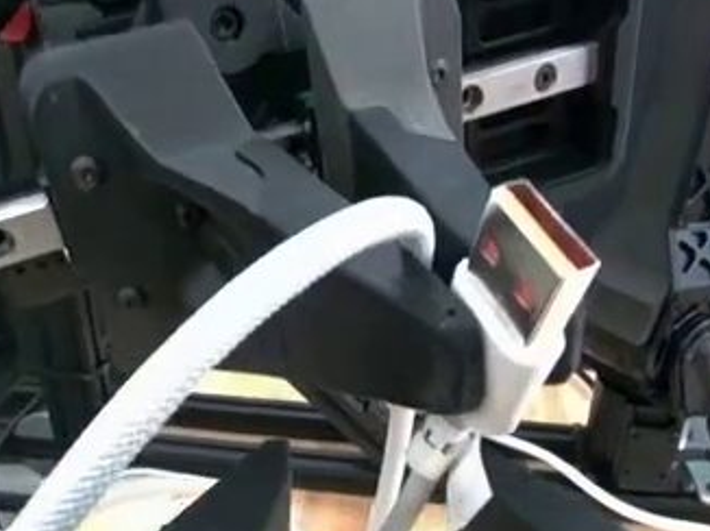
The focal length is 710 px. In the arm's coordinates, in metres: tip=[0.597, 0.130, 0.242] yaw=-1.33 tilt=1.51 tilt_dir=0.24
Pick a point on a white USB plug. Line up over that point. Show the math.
White USB plug: pixel (523, 277)
Going straight down, the gripper lands at: (388, 470)
Error right in the picture ≈ 0.010 m
Error up in the picture ≈ -0.025 m (as if seen from straight overhead; perspective puts the point's pixel above the landing spot)
Picture right, in the arm's axes = (cos(yaw), sin(yaw)) = (cos(-1.33), sin(-1.33)) = (0.238, -0.971)
Picture up, in the arm's axes = (-sin(yaw), cos(yaw)) = (0.971, 0.238)
Move = error right · picture right + error up · picture up = 0.010 · (0.238, -0.971) + (-0.025) · (0.971, 0.238) = (-0.022, -0.016) m
Target = tip + move = (0.597, 0.130) + (-0.022, -0.016) = (0.575, 0.114) m
Distance to move = √((-0.022)² + (-0.016)²) = 0.027 m
Lined up before the move (within 0.02 m)? 0.027 ≥ 0.02, so no
